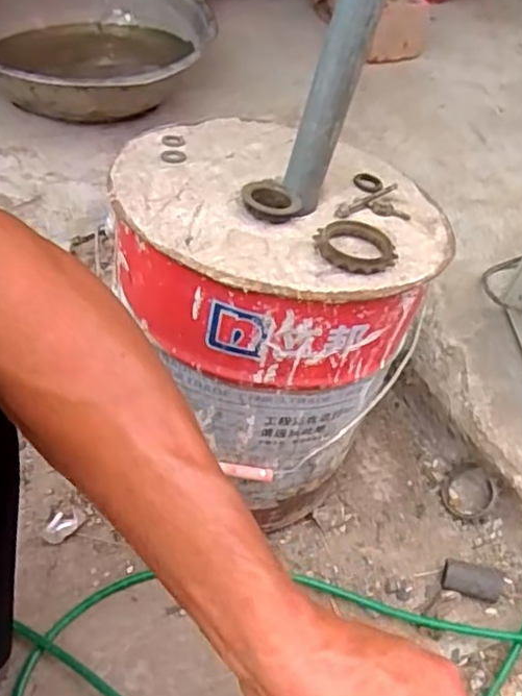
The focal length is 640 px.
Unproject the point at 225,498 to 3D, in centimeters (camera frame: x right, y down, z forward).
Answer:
(-1.6, 6.8, 28.7)

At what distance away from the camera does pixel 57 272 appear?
302 mm

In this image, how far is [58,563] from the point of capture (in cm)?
65.8

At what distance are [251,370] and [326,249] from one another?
0.359ft

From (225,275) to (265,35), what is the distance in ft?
2.807

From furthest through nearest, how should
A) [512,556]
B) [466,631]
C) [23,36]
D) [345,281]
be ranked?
1. [23,36]
2. [512,556]
3. [466,631]
4. [345,281]

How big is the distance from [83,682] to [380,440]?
43.1cm

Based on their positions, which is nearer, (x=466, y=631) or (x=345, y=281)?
(x=345, y=281)

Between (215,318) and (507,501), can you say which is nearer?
(215,318)

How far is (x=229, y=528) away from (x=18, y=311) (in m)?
0.134

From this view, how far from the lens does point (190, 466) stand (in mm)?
294

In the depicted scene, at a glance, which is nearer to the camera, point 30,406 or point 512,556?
point 30,406

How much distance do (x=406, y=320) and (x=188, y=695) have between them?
38.7 cm

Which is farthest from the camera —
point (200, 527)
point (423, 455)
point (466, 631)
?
point (423, 455)

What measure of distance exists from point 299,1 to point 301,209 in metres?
0.887

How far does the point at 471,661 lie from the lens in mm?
608

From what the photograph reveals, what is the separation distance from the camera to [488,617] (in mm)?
637

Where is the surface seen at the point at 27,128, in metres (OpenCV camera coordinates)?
(-0.326, -0.306, 0.901)

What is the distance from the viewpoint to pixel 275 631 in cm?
27.1

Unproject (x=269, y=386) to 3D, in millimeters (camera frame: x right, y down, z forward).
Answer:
(7, 31, 517)

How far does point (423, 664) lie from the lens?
0.925 feet

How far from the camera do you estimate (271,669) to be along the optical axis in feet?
0.878

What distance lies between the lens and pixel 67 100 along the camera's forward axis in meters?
0.831
